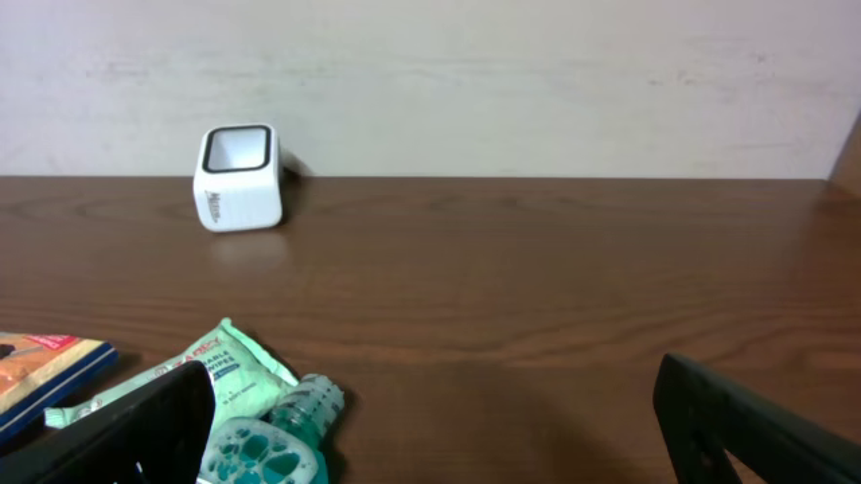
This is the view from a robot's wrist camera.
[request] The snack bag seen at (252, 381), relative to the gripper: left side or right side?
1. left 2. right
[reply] 1
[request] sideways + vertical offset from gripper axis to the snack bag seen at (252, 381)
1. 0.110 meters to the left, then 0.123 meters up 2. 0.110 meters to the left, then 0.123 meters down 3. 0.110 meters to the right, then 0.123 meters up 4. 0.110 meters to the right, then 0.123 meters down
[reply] 2
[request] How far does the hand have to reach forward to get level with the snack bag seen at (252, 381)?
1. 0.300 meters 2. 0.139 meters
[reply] 2
